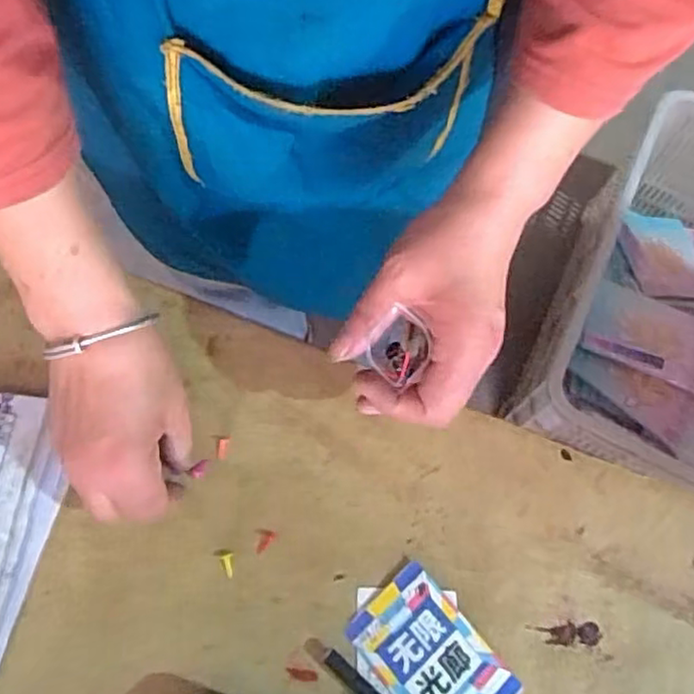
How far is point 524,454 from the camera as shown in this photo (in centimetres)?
45.9

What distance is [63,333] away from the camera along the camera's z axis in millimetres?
346

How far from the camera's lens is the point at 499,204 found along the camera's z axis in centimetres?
34.2

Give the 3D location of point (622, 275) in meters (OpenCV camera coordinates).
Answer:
(0.488, -0.130, 1.208)

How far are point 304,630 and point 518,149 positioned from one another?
299 mm

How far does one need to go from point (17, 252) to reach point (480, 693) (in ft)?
1.15

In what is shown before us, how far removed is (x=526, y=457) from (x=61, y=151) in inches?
13.38

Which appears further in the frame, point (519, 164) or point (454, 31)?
point (454, 31)

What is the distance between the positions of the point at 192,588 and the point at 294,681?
0.258 feet

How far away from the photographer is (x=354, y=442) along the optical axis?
1.487 feet

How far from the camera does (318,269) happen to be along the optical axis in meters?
0.63

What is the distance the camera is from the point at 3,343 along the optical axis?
1.497ft

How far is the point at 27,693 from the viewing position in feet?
1.28

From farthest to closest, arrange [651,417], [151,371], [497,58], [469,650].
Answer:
1. [651,417]
2. [497,58]
3. [469,650]
4. [151,371]

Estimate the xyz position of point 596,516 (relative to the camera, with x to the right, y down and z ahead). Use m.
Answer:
(0.157, 0.105, 0.446)

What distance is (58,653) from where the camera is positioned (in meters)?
0.40

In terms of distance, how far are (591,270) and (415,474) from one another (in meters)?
0.61

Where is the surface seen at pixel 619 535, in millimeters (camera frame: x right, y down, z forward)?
(169, 115, 443)

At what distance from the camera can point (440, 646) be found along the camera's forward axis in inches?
16.28

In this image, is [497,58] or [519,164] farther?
[497,58]

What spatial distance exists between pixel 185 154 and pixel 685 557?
1.358 feet

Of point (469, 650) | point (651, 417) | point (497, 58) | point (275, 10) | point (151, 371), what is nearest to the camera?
point (275, 10)

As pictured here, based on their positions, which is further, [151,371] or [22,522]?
[22,522]
